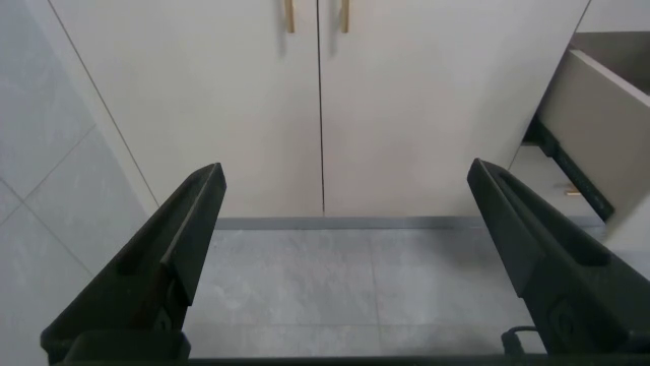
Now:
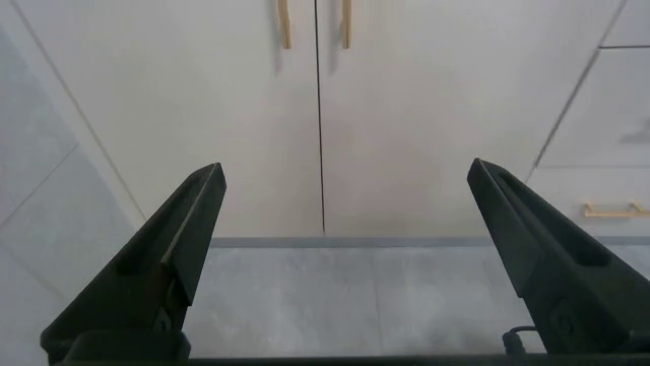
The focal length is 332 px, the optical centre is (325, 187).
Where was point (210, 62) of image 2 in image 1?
[220, 46]
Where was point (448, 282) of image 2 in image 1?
[442, 261]
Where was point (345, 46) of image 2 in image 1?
[344, 30]
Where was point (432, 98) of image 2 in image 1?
[424, 80]
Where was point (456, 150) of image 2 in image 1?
[447, 132]
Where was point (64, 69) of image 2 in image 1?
[86, 53]
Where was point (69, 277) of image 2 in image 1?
[87, 247]
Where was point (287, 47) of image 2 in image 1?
[291, 31]
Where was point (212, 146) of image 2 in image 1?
[220, 127]
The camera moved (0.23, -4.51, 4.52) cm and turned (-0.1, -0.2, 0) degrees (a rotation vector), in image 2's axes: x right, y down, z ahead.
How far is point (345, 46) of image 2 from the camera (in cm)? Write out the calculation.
Match in image 1: (344, 30)
Lens distortion: small
With the camera's turn undone = (344, 30) rotated by (0.1, 0.2, 0) degrees = (345, 29)
Disparity in y = 29 - 46 = -17 px
Pixels from centre = 29 - 187 = -158 px
Depth = (focal length · move down - pixels from centre · move ahead) / disparity = (332 · (-4.51) - (-158) · 4.52) / (-17) = (-1497.32 - (-714.16)) / (-17) = -783.16 / (-17) = 46.1 cm
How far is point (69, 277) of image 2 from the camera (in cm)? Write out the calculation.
Match in image 1: (87, 247)
Lens distortion: small
With the camera's turn undone = (87, 247) rotated by (0.1, 0.2, 0) degrees = (89, 246)
Disparity in y = 246 - 277 = -31 px
Pixels from centre = 246 - 187 = 59 px
Depth = (focal length · move down - pixels from centre · move ahead) / disparity = (332 · (-4.51) - 59 · 4.52) / (-31) = (-1497.32 - 266.68) / (-31) = -1764 / (-31) = 56.9 cm
